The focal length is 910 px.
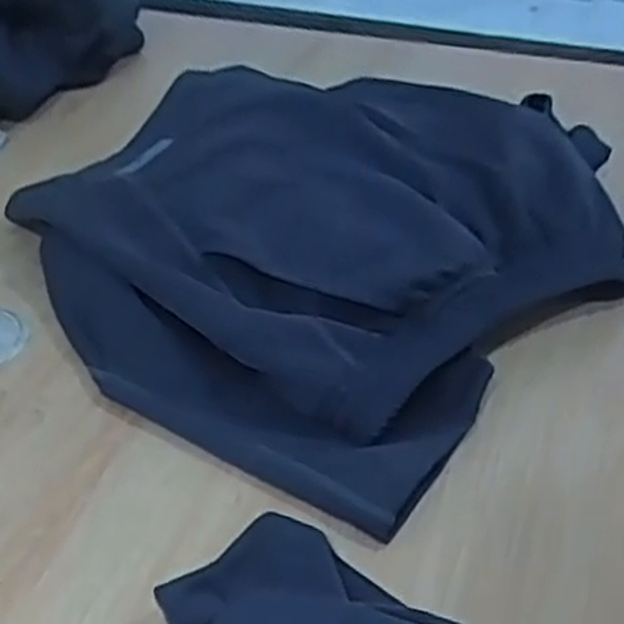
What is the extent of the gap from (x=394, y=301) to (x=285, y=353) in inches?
2.92

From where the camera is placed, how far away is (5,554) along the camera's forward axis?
448 millimetres

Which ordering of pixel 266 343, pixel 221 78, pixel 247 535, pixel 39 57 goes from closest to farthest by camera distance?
pixel 247 535 → pixel 266 343 → pixel 221 78 → pixel 39 57

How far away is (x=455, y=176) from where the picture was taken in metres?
0.624

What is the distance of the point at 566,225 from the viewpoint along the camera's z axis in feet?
2.048

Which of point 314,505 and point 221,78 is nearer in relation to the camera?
point 314,505

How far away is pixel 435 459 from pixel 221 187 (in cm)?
24.4

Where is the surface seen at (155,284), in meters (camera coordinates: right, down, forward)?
(-0.099, -0.017, 0.568)

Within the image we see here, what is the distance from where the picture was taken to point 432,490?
0.489 metres

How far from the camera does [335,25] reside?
1.050m

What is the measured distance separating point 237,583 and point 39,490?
145mm

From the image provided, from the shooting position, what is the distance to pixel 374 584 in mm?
431

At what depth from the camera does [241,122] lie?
67.2cm

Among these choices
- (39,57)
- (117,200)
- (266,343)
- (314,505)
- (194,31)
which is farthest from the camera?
(194,31)

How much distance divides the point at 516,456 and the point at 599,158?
306 millimetres

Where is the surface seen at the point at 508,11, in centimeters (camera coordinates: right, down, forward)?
(22.7, -35.1, 111.6)

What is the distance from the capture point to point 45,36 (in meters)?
0.887

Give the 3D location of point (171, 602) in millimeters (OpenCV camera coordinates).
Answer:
(-64, 132, 402)

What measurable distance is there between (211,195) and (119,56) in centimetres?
37.5

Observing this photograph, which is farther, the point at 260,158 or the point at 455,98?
the point at 455,98

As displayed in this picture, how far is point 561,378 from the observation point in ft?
1.895

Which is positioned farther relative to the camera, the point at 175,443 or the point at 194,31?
the point at 194,31

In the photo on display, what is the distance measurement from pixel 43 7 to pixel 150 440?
1.794 feet
